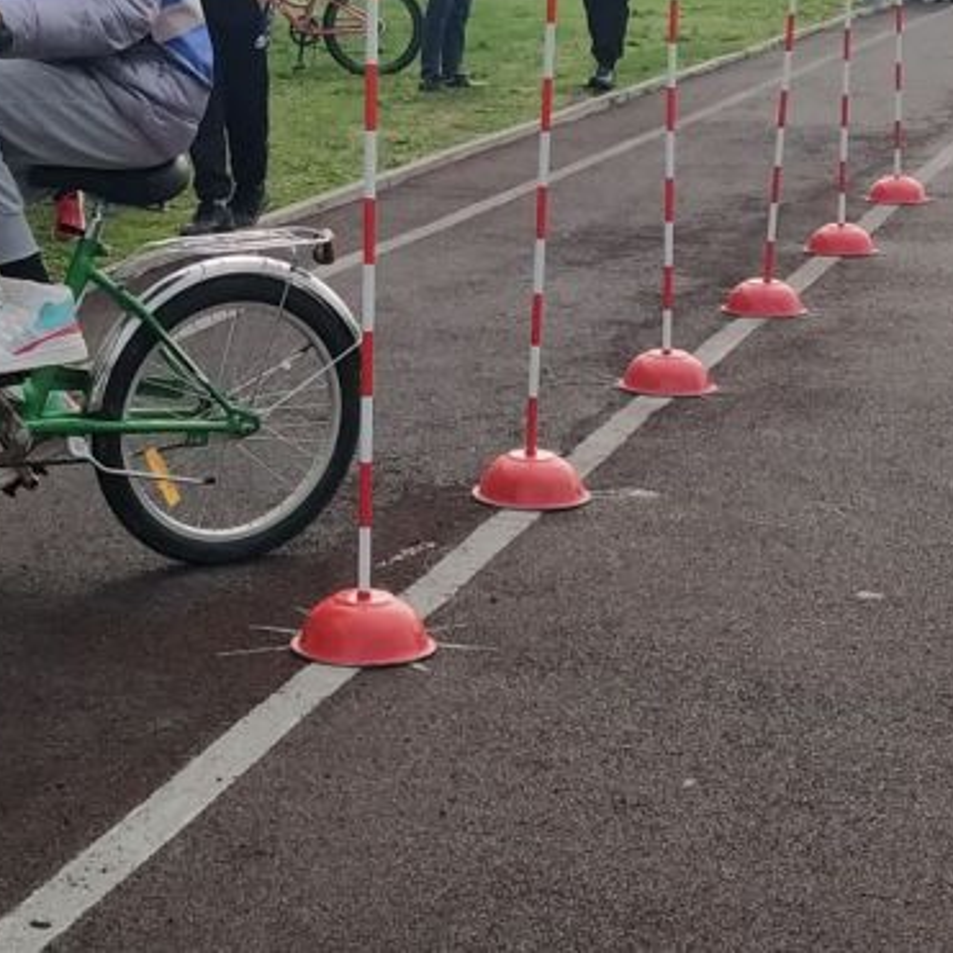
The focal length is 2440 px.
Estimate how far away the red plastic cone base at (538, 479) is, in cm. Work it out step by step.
Endpoints: (473, 489), (589, 490)
True size ~ 31.1 cm
Size in pixels = sqrt((589 - 473)**2 + (490 - 489)**2) = 116 px
Depth = focal length * true size / size in pixels = 2440 * 31.1 / 116 = 654.2 cm
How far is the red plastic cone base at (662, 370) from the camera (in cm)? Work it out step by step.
Endpoints: (620, 384), (714, 384)
True size ~ 30.7 cm
Size in pixels = 714 - 620 = 94 px
Depth = focal length * true size / size in pixels = 2440 * 30.7 / 94 = 796.9 cm
